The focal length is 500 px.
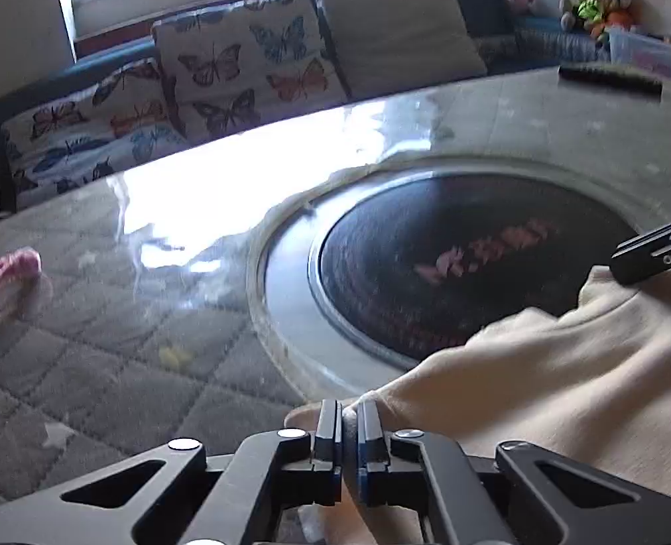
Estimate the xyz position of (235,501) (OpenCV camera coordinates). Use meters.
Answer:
(-0.016, 0.037, 0.072)

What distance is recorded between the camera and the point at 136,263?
350mm

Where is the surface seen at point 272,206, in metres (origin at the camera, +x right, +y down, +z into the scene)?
(-0.051, -0.054, 0.395)

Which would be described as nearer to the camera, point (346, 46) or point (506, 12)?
point (346, 46)

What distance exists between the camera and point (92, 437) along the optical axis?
8.57 inches

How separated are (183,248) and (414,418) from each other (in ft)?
0.808

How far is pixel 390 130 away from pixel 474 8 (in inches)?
73.92

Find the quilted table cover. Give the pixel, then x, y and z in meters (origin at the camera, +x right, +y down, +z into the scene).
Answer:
[81,357], at (-0.155, 0.050, 0.269)

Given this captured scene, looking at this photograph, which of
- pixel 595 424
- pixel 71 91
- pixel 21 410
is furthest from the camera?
pixel 71 91

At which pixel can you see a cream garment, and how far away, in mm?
(644, 390), 166 mm

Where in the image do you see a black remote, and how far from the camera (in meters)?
(611, 79), 0.610 meters

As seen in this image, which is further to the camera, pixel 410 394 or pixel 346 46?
pixel 346 46

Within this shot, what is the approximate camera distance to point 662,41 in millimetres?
1413

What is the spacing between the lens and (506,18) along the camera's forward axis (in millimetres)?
2011

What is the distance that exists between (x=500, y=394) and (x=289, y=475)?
108mm

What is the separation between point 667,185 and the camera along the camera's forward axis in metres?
0.353

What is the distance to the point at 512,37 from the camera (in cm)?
201.2

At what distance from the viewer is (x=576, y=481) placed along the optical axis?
0.249ft

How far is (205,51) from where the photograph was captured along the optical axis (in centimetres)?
158.1

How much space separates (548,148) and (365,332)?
0.292 m
